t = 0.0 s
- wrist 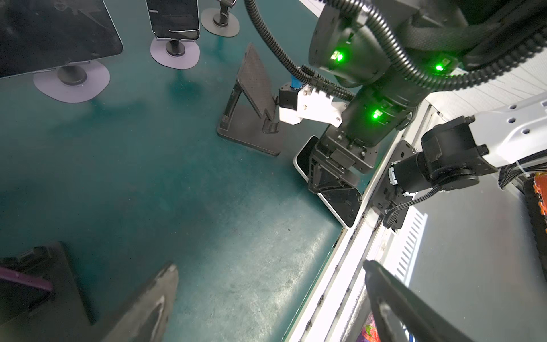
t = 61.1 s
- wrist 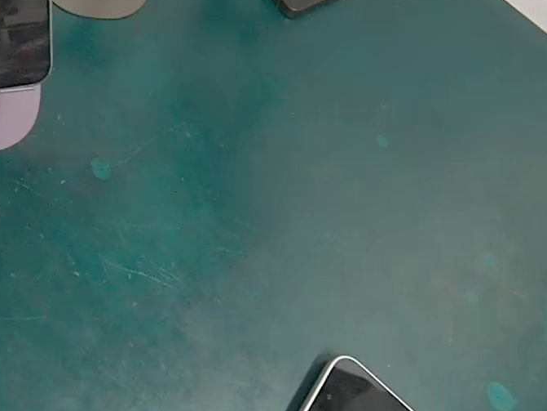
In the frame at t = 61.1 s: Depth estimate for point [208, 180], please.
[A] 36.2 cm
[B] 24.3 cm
[A]
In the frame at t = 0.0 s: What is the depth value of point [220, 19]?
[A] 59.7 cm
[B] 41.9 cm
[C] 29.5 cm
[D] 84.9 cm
[B]
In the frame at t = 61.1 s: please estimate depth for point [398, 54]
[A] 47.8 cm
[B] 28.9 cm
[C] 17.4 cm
[A]
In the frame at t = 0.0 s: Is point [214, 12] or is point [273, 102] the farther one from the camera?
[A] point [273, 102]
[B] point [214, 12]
[B]
